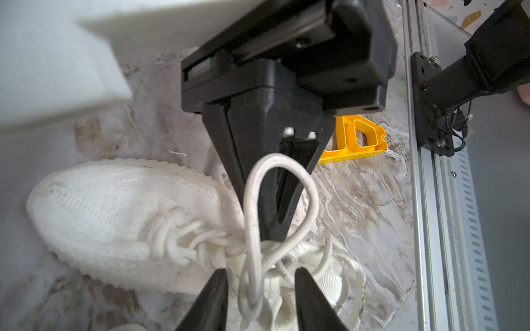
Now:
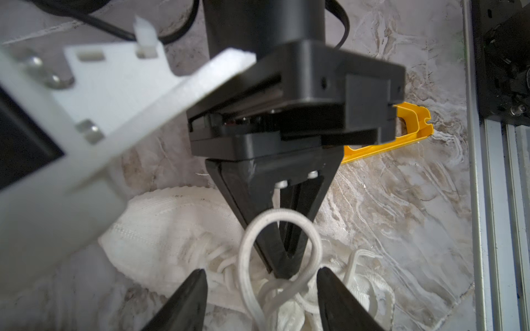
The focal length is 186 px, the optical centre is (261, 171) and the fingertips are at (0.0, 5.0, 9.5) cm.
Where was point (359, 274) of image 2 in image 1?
[336, 253]
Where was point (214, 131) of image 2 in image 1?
[225, 66]
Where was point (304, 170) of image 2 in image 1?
[307, 126]
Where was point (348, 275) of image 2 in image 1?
[326, 255]
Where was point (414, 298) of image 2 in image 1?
[371, 292]
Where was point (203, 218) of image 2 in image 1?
[175, 192]
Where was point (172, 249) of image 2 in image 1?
[132, 225]
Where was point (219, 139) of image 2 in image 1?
[231, 72]
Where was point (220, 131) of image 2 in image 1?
[231, 68]
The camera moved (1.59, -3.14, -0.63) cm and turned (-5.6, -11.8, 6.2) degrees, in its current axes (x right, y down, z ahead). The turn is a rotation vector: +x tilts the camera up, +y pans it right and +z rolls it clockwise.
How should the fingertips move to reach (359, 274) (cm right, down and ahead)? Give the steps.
Same point in image 1: (336, 253)
Lens distortion: small
With the camera's turn undone = (336, 253) rotated by (5.6, 11.8, -6.2) degrees = (390, 229)
Parallax in y = 229 - 274 = -45 px
Pixels from centre = 229 - 171 = 58 px
Depth = (focal length × move down - pixels from centre × move ahead) / parallax = (186 × (-3.14) - 58 × (-0.63)) / (-45) = (-584.04 - (-36.54)) / (-45) = -547.5 / (-45) = 12.2 cm
Right of the camera ≈ 6.5 cm
Down from the camera ≈ 6.3 cm
From the fingertips = (right, down, depth) - fingertips = (6.5, 6.3, 12.2) - (0.0, 5.0, 9.5) = (6.5, 1.3, 2.7) cm
Is that point where the fingertips would close? no
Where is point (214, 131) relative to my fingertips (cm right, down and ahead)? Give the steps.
Same point in image 1: (225, 66)
Lens distortion: small
With the camera's turn undone = (225, 66) rotated by (5.6, 11.8, -6.2) degrees = (250, 46)
Parallax in y = 46 - 131 = -85 px
Pixels from centre = 46 - 171 = -125 px
Depth = (focal length × move down - pixels from centre × move ahead) / parallax = (186 × (-3.14) - (-125) × (-0.63)) / (-85) = (-584.04 - 78.75) / (-85) = -662.79 / (-85) = 7.8 cm
Right of the camera = (x - centre x) × depth / focal length = (214 - 261) × 7.8 / 186 = -2.0 cm
Down from the camera = (y - centre y) × depth / focal length = (131 - 171) × 7.8 / 186 = -1.7 cm
From the fingertips = (right, down, depth) - fingertips = (-2.0, -1.7, 7.8) - (0.0, 5.0, 9.5) = (-2.0, -6.7, -1.7) cm
Is that point where the fingertips would close? no
